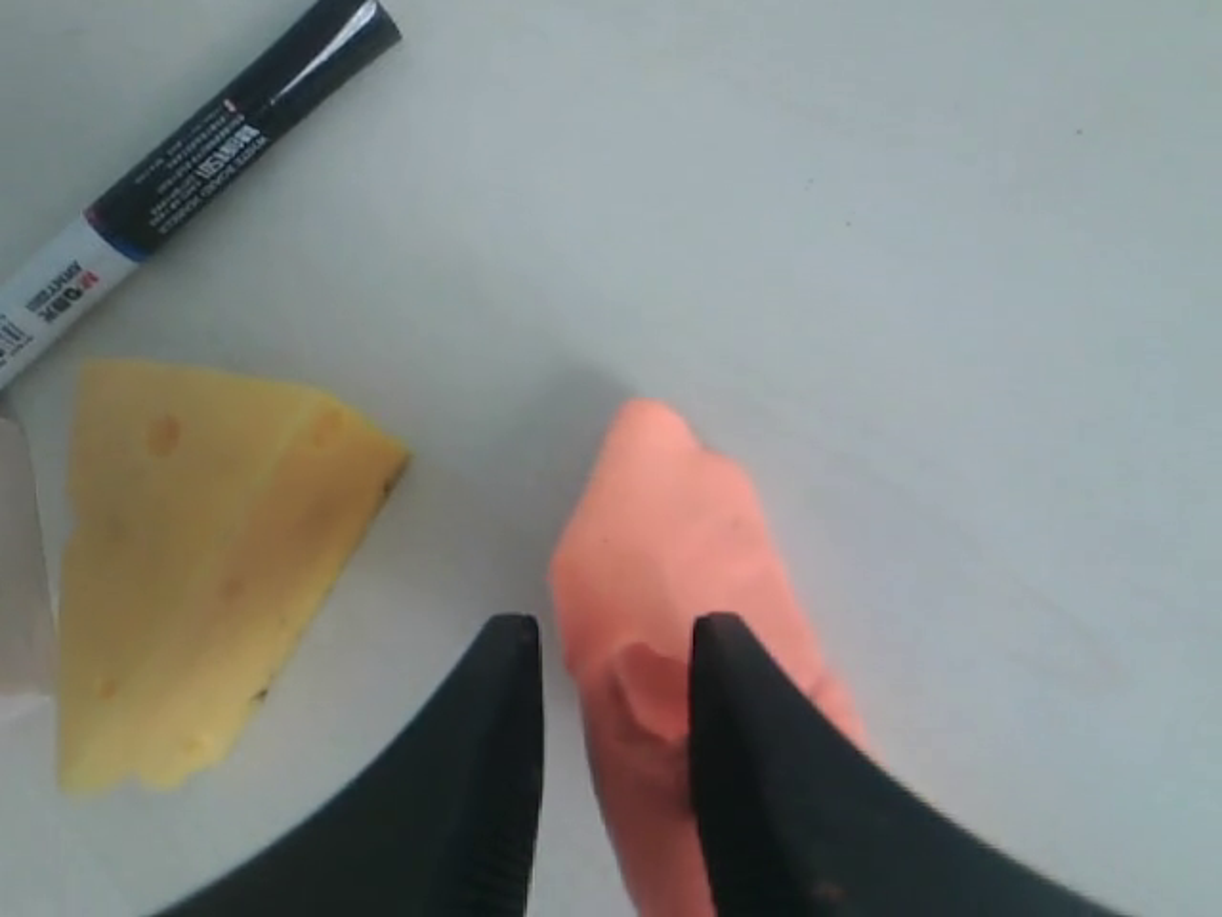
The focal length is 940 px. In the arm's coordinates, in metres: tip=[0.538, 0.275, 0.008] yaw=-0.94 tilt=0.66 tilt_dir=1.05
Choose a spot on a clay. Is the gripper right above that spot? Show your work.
Clay: pixel (673, 537)
Where the gripper would land: (644, 681)
Offset right in the image ≈ 0.002 m
Offset up in the image ≈ 0.022 m
Image right, in the arm's axes = (cos(yaw), sin(yaw)) = (cos(-0.94), sin(-0.94)) = (0.590, -0.808)
Image up, in the arm's axes = (-sin(yaw), cos(yaw)) = (0.808, 0.590)
Move = offset right · image right + offset up · image up = 0.002 · (0.590, -0.808) + 0.022 · (0.808, 0.590) = (0.019, 0.011) m
Goal = tip + move = (0.538, 0.275) + (0.019, 0.011) = (0.557, 0.286) m
Distance to move = √(0.019² + 0.011²) = 0.022 m
Lined up (within 0.02 m)? 0.022 ≥ 0.02, so no
